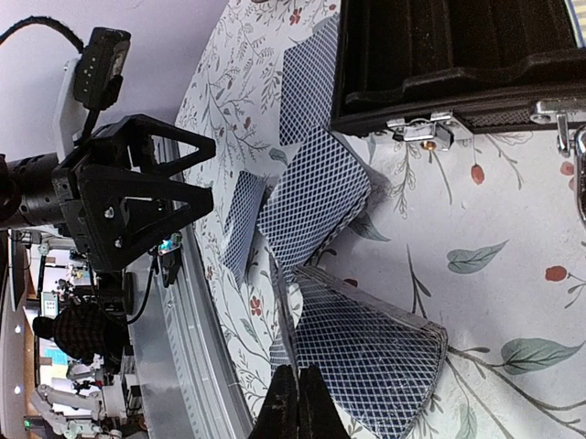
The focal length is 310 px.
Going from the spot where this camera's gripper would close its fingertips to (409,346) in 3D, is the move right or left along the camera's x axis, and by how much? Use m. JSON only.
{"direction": "right", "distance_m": 0.042}

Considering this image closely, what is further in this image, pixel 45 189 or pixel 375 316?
pixel 45 189

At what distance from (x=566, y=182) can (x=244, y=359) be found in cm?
24.1

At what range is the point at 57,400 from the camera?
69.2 cm

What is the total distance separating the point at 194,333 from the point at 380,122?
31.0 centimetres

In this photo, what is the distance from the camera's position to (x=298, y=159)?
0.613 ft

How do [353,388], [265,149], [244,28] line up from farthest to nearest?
[244,28] > [265,149] > [353,388]

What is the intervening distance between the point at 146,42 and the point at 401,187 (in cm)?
50.2

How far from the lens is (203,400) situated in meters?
0.300

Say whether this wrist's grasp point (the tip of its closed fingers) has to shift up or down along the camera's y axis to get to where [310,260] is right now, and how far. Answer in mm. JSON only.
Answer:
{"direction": "up", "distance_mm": 29}

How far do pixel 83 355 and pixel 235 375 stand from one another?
262.7 cm

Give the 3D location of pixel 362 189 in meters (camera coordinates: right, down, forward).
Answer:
(0.032, -0.013, 0.148)

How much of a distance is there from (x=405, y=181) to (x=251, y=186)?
136mm

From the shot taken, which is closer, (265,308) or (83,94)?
(83,94)

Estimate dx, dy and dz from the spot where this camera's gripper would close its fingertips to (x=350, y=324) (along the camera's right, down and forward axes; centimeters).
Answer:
(2.2, -0.8, 3.1)

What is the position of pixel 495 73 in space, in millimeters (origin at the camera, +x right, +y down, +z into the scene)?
(61, -44, 74)

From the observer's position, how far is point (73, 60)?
141 mm

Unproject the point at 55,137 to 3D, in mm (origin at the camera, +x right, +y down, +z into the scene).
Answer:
(-156, -52, 157)

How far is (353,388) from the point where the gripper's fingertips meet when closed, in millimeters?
40

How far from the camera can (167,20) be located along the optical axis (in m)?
0.413

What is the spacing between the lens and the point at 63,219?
0.605 ft

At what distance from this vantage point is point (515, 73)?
68mm

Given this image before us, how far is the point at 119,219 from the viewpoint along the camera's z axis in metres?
0.162

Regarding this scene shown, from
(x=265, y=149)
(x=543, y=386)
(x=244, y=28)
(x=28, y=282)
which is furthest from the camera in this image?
(x=28, y=282)

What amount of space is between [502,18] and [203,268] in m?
0.326

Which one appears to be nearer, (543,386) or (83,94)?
(543,386)

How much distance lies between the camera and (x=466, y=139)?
11.3 cm
